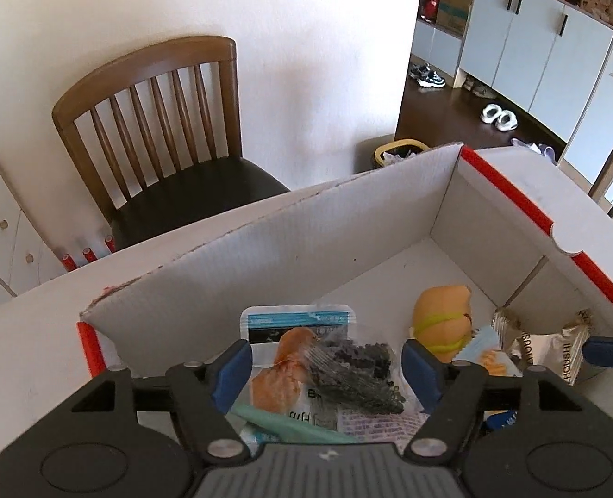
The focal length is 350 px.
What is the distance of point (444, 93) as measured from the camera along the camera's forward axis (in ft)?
7.188

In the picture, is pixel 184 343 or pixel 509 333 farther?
pixel 509 333

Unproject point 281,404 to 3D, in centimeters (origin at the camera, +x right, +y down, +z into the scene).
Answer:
(-1.4, 8.4, 17.4)

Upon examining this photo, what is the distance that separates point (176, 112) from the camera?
0.800 metres

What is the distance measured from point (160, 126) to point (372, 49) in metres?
0.673

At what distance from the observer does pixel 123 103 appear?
69.8 cm

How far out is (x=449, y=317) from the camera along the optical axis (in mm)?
215

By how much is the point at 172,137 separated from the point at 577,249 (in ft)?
2.914

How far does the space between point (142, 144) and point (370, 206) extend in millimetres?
770

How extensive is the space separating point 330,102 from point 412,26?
38.8 cm

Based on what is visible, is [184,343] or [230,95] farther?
[230,95]

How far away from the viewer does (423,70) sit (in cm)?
223.2

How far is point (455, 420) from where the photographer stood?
0.211 feet

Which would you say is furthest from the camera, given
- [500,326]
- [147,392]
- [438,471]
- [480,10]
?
[480,10]

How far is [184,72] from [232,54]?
12.7cm

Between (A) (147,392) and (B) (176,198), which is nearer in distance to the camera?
(A) (147,392)

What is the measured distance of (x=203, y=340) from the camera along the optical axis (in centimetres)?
21.9

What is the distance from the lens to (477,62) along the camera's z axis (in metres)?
1.936

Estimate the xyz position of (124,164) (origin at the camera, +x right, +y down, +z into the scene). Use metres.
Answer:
(-0.468, -0.218, 0.783)

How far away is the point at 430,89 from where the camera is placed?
2221 millimetres

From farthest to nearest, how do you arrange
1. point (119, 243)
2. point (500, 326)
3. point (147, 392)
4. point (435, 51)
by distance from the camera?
point (435, 51) → point (119, 243) → point (500, 326) → point (147, 392)

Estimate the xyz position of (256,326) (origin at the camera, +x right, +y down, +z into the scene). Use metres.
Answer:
(-0.028, 0.043, 0.187)

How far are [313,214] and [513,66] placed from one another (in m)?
2.278
